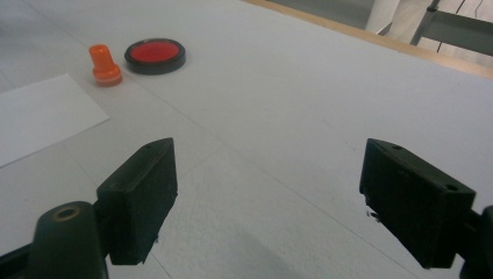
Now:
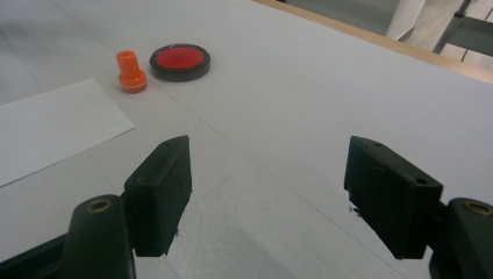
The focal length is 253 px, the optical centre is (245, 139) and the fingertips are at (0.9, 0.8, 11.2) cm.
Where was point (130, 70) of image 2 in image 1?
[104, 64]
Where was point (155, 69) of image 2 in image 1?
[129, 63]
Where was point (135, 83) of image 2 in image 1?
[109, 76]
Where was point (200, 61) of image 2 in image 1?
[175, 54]
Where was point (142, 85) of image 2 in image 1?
[117, 78]
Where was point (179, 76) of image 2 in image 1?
[154, 69]
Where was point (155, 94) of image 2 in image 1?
[130, 87]
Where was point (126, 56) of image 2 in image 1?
[98, 49]
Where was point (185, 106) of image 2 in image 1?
[160, 97]
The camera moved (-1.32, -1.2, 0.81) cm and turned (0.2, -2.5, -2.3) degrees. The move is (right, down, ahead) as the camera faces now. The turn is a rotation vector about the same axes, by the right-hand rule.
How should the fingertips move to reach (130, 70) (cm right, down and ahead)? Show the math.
Match in image 1: (104, 64)
Lens distortion: small
Without the rotation = (104, 64) rotated by (-0.2, 2.5, 2.3) degrees = (121, 61)
Disparity in x = 121 - 130 = -9 px, too small to triangulate
Depth ≈ 24.6 cm
Right of the camera = (x - centre x) · depth / focal length = (130 - 245) · 24.6 / 253 = -11.2 cm
Down from the camera = (y - centre y) · depth / focal length = (70 - 139) · 24.6 / 253 = -6.7 cm
Offset = (right, down, depth) - fingertips = (-11.2, -6.7, 24.6) - (0.9, 0.8, 11.2) = (-12.1, -7.5, 13.4) cm
Would the fingertips close on that exact spot? no
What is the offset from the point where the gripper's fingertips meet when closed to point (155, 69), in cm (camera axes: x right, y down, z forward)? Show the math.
Match in image 1: (129, 63)
Lens distortion: small, but the shift is too small to rely on once the turn is undone
Depth ≈ 27.7 cm
Right of the camera = (x - centre x) · depth / focal length = (155 - 245) · 27.7 / 253 = -9.9 cm
Down from the camera = (y - centre y) · depth / focal length = (69 - 139) · 27.7 / 253 = -7.7 cm
Offset = (right, down, depth) - fingertips = (-9.9, -7.7, 27.7) - (0.9, 0.8, 11.2) = (-10.8, -8.5, 16.5) cm
Would the fingertips close on that exact spot? no
